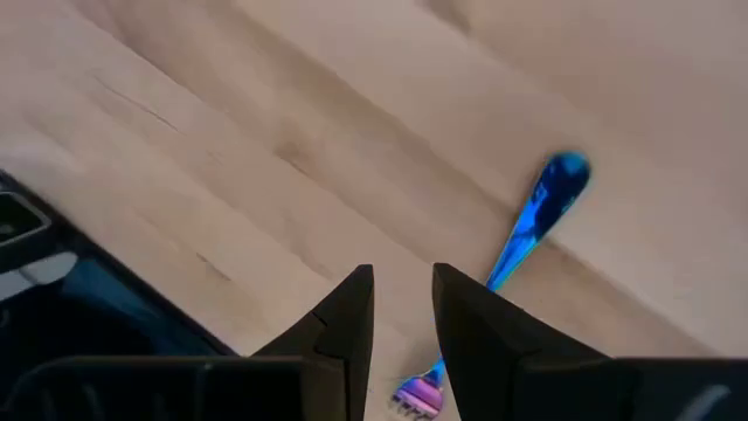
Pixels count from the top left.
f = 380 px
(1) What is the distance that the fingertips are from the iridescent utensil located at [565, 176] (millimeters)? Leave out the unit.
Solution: 81
